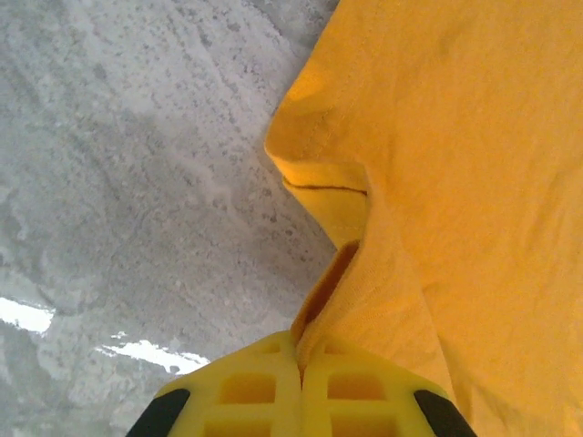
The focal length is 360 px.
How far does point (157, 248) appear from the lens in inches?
4.59

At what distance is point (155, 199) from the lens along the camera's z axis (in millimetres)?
114

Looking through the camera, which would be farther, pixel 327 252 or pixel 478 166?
pixel 478 166

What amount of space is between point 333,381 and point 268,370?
0.013 m

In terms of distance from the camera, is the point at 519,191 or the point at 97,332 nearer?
the point at 97,332

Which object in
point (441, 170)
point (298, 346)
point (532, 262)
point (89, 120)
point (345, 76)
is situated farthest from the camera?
point (532, 262)

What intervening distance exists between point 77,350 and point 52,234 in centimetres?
3.8

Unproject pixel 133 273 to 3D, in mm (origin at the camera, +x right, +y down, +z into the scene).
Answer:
(-53, 18, 115)

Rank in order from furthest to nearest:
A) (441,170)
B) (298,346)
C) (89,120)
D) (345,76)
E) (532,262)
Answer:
(532,262) → (441,170) → (345,76) → (89,120) → (298,346)

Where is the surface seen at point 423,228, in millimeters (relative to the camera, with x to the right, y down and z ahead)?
(57, 4, 159)

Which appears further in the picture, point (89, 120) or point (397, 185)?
point (397, 185)

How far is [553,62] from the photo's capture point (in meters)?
0.165

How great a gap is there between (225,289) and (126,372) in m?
0.043

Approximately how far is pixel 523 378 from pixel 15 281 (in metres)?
0.237

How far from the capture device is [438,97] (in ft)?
0.495

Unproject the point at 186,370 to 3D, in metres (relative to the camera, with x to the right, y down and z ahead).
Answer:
(-0.039, 0.054, 0.127)

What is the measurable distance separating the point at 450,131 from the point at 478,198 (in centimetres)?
3.6

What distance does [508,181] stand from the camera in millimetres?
170

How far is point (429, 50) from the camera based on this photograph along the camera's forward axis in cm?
14.5

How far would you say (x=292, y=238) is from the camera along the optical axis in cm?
13.4

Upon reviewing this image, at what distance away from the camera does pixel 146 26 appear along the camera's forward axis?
105mm

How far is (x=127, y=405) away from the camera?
0.399 feet

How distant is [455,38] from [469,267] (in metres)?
0.103
